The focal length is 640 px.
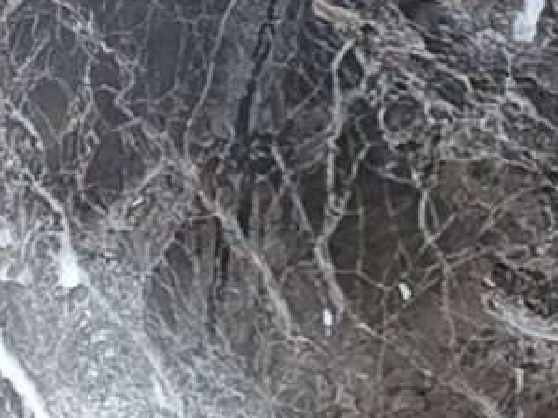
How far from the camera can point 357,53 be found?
0.122 m

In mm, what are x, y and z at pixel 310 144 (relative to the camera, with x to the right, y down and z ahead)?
(6, -12, 120)

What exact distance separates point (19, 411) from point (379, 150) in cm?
9.1

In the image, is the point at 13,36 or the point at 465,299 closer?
the point at 465,299

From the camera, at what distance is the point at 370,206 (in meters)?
0.114

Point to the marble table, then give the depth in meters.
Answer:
[84,178], 0.132 meters

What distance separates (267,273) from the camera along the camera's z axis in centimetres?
11.6

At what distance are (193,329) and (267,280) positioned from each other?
0.017m

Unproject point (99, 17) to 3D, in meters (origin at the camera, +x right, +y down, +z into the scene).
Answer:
(-0.043, -0.043, 0.141)

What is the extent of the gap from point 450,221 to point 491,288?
0.014 meters

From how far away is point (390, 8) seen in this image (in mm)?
122

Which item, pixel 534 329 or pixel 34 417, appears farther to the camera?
pixel 34 417

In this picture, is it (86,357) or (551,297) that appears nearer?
(551,297)

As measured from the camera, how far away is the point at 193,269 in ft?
0.395

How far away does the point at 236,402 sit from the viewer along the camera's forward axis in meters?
0.112

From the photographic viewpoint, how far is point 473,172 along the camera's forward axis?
110 mm

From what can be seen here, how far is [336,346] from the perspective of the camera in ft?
0.361
